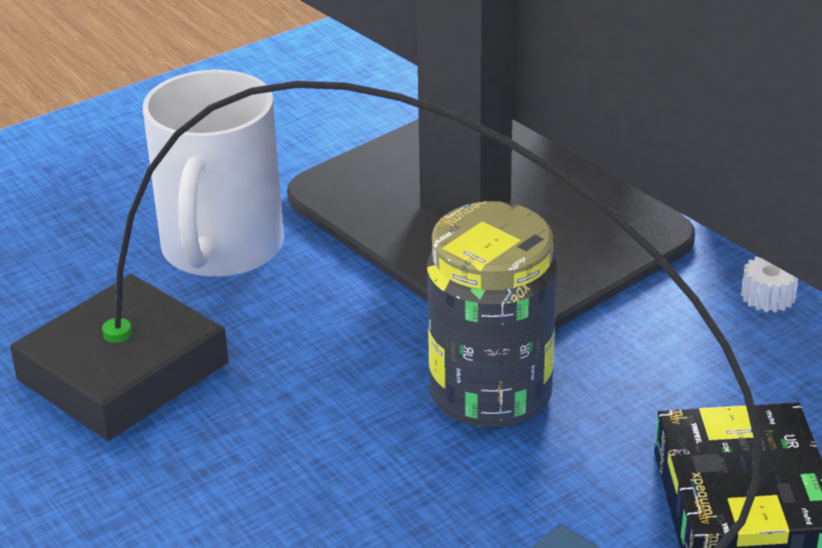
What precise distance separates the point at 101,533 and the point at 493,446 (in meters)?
0.20

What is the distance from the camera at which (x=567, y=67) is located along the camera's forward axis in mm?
921

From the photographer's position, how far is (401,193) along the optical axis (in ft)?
3.46

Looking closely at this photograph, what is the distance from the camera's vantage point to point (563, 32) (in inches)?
35.89

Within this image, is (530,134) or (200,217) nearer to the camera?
(200,217)

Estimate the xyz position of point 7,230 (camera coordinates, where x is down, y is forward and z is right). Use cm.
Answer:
(-2.7, 104.7, -25.1)

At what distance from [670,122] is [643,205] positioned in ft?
0.55

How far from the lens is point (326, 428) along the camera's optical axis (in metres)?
0.89

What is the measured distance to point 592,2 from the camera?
2.900 feet

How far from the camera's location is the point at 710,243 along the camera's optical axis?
1.02 meters

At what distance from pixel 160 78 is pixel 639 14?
1.474 ft

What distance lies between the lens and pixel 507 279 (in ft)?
2.72

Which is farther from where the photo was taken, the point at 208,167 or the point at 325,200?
the point at 325,200

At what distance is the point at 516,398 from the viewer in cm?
87.3

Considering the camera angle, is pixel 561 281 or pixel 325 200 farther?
pixel 325 200

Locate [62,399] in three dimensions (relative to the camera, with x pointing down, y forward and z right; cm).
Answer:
(6.7, 89.9, -18.6)

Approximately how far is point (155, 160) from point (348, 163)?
0.870 feet
